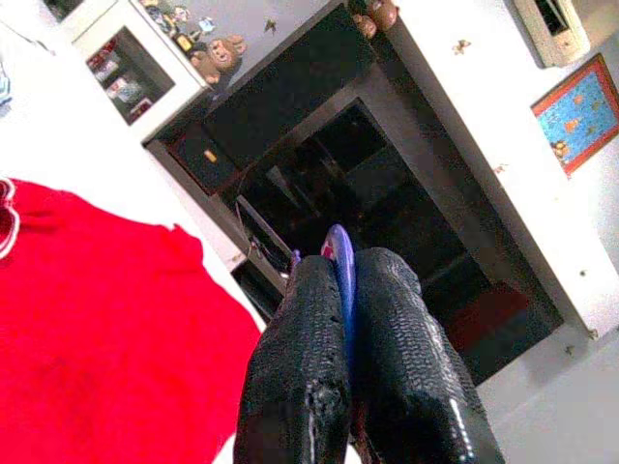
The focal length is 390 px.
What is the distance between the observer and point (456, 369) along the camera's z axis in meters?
0.060

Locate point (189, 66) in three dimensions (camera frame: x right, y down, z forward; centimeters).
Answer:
(-41.3, -54.7, 131.8)

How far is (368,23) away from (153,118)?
832 millimetres

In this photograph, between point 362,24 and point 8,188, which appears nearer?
point 8,188

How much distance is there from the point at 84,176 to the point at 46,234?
0.196 metres

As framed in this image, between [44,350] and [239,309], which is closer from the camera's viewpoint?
[44,350]

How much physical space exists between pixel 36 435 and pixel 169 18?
1642mm

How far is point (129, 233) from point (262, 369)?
0.490 meters

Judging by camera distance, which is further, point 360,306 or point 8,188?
point 8,188

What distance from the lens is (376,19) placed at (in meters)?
1.406

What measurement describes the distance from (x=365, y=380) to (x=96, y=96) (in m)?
0.929

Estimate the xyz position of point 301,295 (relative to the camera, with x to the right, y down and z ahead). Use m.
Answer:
(-0.002, 0.012, 0.070)

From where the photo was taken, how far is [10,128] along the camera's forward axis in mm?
444

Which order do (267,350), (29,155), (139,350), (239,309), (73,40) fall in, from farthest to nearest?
(73,40) → (239,309) → (29,155) → (139,350) → (267,350)

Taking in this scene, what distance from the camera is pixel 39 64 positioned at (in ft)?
2.195

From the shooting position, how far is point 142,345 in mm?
343

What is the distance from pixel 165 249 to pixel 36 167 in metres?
0.192

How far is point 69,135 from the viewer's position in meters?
0.566

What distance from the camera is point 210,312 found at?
54.0cm

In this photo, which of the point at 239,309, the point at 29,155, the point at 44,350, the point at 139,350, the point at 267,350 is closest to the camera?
the point at 267,350

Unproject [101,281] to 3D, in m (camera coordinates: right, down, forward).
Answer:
(-0.198, 0.051, 0.366)

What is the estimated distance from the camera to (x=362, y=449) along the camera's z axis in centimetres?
6.5

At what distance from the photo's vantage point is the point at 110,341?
31.0cm
